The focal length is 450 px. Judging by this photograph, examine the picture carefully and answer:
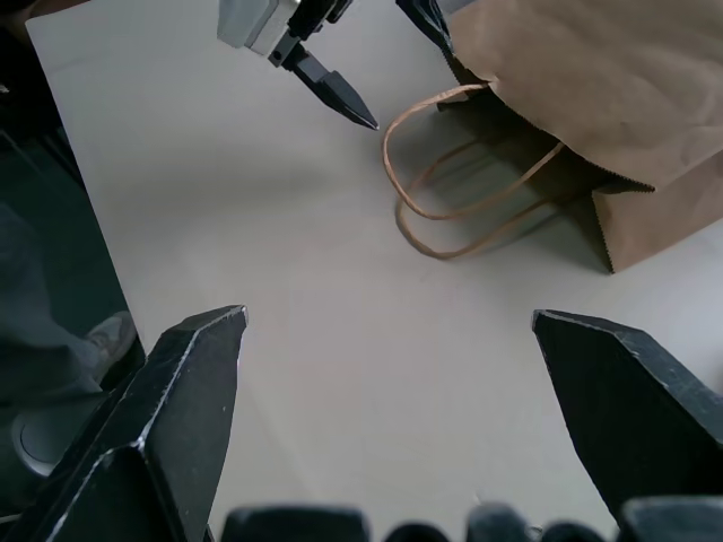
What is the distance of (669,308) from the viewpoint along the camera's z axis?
0.243m

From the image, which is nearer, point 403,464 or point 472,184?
point 403,464

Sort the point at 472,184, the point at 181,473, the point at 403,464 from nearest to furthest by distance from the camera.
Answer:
1. the point at 181,473
2. the point at 403,464
3. the point at 472,184

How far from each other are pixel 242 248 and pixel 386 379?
0.131 m

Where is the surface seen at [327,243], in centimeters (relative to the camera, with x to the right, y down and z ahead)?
(-1.9, -1.8, 28.9)

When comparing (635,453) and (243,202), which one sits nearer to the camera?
(635,453)

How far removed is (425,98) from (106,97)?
11.51 inches

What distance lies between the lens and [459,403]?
0.728ft

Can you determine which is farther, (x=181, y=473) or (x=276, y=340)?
(x=276, y=340)

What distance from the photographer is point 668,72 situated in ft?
0.797

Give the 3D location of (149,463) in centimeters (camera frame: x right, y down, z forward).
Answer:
(-2.7, 2.5, 5.7)

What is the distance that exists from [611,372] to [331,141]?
0.954ft

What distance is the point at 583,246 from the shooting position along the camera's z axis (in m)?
0.265

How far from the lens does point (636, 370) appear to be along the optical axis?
69mm

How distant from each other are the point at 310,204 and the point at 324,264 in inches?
2.01

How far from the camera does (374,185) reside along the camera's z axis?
1.012ft

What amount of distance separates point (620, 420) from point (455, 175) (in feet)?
0.848

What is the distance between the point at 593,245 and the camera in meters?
0.264

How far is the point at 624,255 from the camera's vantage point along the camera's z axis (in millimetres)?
270

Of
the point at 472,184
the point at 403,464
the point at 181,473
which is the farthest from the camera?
the point at 472,184

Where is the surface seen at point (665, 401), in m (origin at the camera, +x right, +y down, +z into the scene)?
(0.045, 0.019, 0.063)

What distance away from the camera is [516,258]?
0.266m

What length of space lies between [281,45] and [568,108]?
0.599 feet
